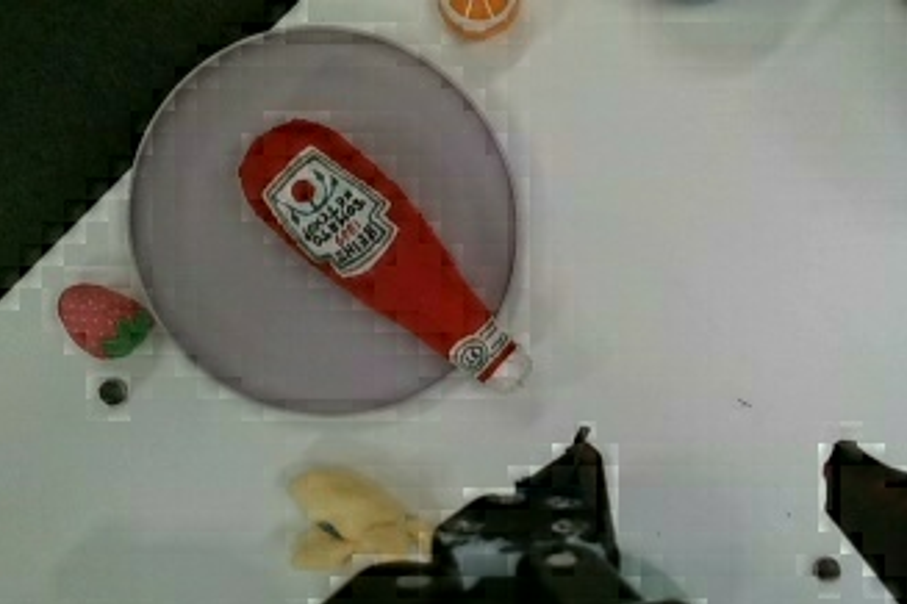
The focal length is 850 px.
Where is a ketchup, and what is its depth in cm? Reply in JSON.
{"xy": [370, 242], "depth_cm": 52.0}
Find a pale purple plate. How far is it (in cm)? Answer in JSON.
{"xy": [214, 333], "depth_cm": 54.1}
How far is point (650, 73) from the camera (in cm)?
57.4
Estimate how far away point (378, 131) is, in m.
0.550
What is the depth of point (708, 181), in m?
0.573
